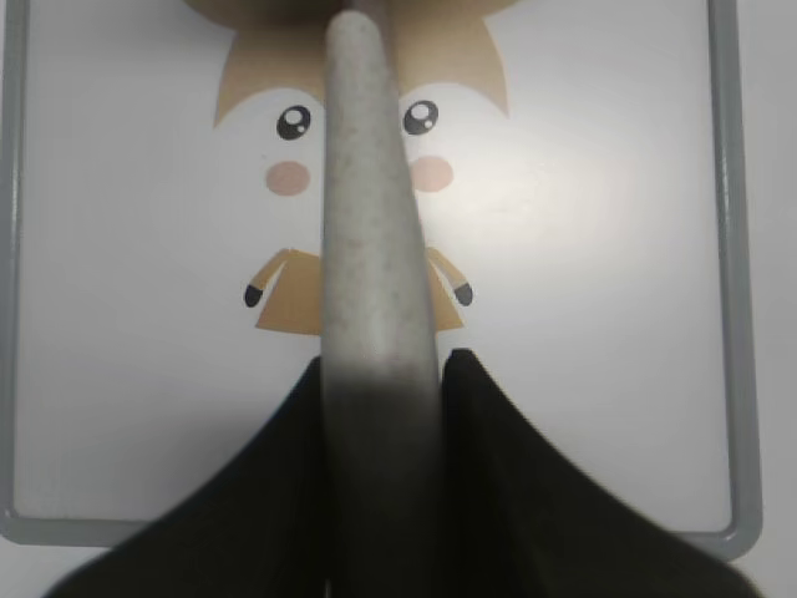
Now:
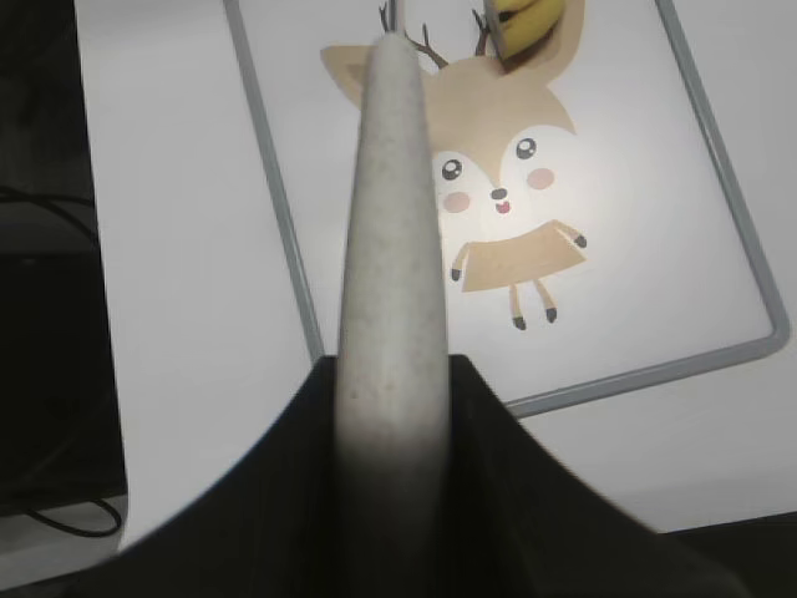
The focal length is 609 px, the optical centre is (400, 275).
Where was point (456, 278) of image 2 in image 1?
[252, 302]
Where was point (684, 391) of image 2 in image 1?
hidden
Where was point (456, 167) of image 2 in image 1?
[301, 120]
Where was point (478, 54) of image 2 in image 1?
out of view
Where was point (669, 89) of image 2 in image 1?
[682, 73]
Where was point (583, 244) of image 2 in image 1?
[466, 300]
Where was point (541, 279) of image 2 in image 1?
hidden
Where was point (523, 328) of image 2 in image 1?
hidden
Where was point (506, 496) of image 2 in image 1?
on the gripper
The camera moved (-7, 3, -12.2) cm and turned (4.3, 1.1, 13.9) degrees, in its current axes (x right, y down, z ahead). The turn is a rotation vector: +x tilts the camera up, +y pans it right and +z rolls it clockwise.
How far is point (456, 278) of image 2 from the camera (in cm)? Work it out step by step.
Match in image 1: (252, 302)
Lens distortion: small
Without the rotation = (252, 302) rotated by (-4.3, -1.1, -13.9) degrees = (255, 385)
Parallax in x = 255 - 456 = -201 px
Pixels from centre = 255 - 400 = -145 px
Depth = (focal length × move right - pixels from centre × move ahead) / parallax = (609 × (-7) - (-145) × (-12.2)) / (-201) = (-4263 - 1769) / (-201) = -6032 / (-201) = 30.0 cm
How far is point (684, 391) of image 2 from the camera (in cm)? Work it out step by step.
Match in image 1: hidden, so can't triangulate
Estimated depth ≈ 28.7 cm
